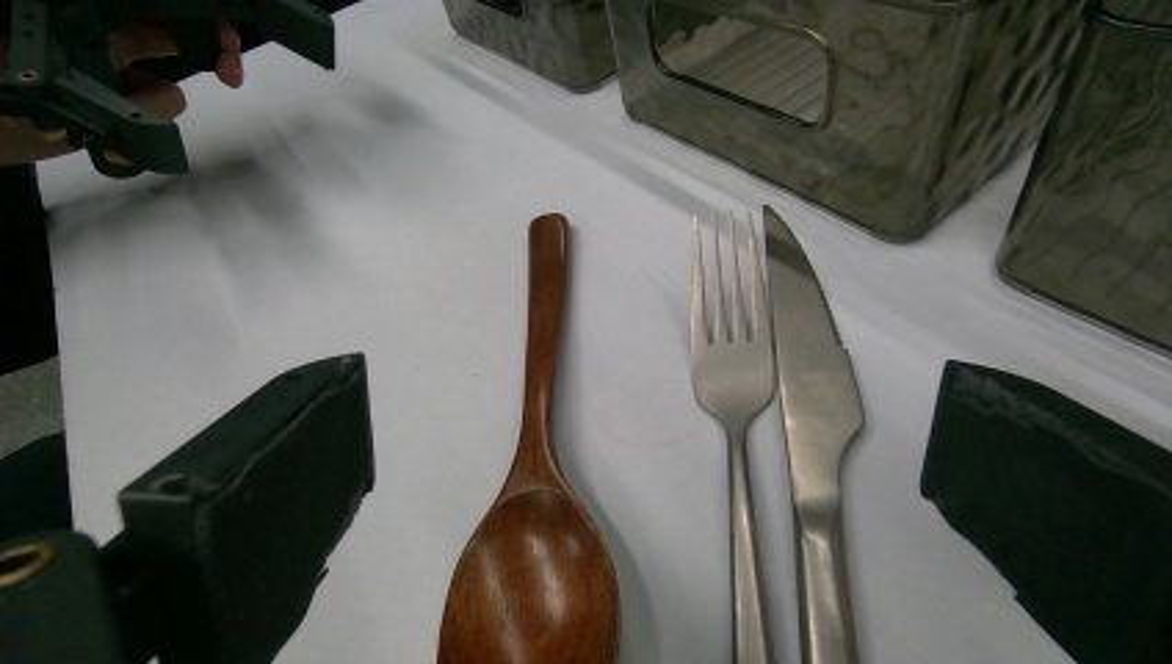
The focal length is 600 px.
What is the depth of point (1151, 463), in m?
0.062
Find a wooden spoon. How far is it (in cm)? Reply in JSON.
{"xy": [532, 612], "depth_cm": 13.4}
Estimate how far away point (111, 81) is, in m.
0.238
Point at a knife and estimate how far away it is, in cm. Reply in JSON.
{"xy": [816, 372], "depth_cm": 16.8}
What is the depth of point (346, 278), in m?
0.250
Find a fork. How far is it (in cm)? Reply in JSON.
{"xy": [731, 327], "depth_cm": 18.6}
